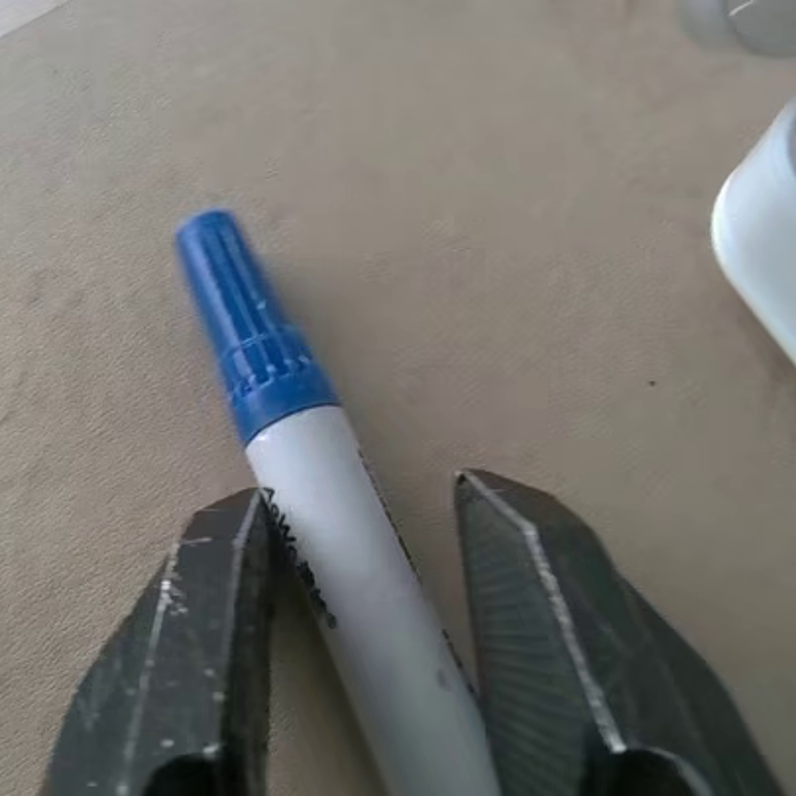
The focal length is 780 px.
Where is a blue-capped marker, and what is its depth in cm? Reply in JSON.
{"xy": [411, 702], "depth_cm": 9.1}
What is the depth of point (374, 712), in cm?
9.3
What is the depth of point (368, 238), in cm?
11.9
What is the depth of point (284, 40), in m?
0.134
